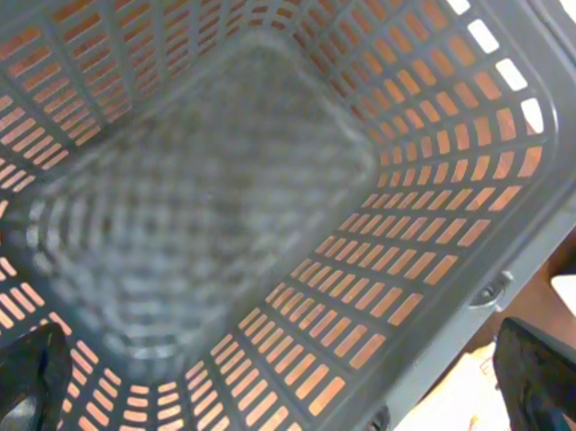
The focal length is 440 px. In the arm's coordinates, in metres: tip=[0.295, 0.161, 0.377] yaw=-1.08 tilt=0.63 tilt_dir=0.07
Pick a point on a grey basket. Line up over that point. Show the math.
Grey basket: at (241, 158)
Going straight down, the gripper lands at: (184, 263)
Offset right in the image ~ 0.056 m
Offset up in the image ~ 0.112 m
Image right, in the arm's axes = (cos(yaw), sin(yaw)) = (cos(-1.08), sin(-1.08)) = (0.471, -0.882)
Image up, in the arm's axes = (-sin(yaw), cos(yaw)) = (0.882, 0.471)
Move = offset right * image right + offset up * image up = 0.056 * (0.471, -0.882) + 0.112 * (0.882, 0.471) = (0.125, 0.003) m
Goal = tip + move = (0.295, 0.161) + (0.125, 0.003) = (0.420, 0.164) m
Distance to move = sqrt(0.125**2 + 0.003**2) = 0.125 m
Lined up already (within 0.02 m)? 0.125 >= 0.02, so no
